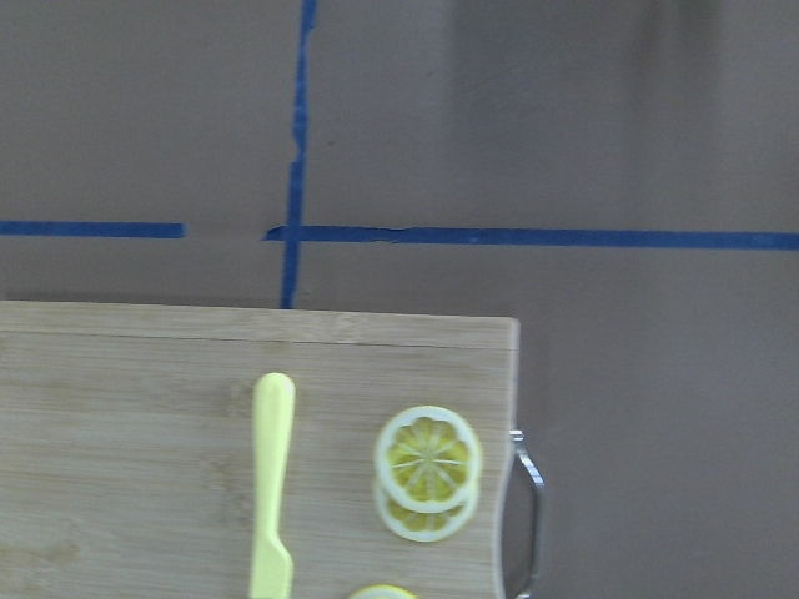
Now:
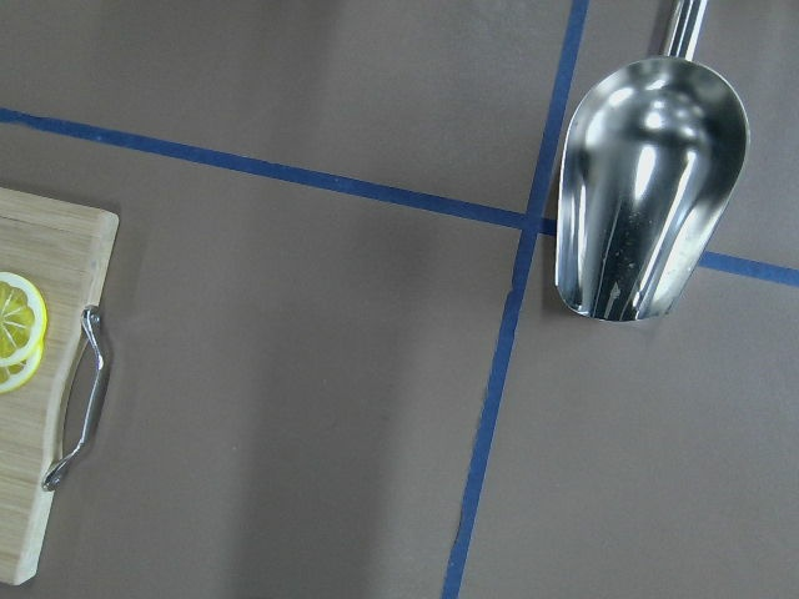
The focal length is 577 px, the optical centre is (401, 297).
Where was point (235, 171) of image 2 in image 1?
[637, 249]
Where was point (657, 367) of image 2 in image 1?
out of view
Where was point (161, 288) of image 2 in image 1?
[580, 391]
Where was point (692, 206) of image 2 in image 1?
out of view
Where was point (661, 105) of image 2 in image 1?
out of view
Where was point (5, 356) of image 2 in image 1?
[442, 499]
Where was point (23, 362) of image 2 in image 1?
[462, 502]
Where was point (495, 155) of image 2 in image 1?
out of view
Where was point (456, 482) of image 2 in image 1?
out of view
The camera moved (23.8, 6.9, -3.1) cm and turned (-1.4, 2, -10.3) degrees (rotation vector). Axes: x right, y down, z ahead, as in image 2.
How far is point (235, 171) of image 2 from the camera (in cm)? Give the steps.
In image 1: (637, 249)
Lens distortion: small
With the camera's turn undone = (637, 249) rotated by (1.4, -2, 10.3) degrees = (620, 276)
Parallax in x = 620 - 235 = 385 px
Pixels from centre = 620 - 401 = 219 px
Depth = (focal length * move right - pixels from centre * move ahead) / parallax = (577 * 23.8 - 219 * (-3.1)) / 385 = (13732.6 - (-678.9)) / 385 = 14411.5 / 385 = 37.4 cm
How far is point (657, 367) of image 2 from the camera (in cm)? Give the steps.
In image 1: out of view, so can't triangulate
Depth: about 35.1 cm
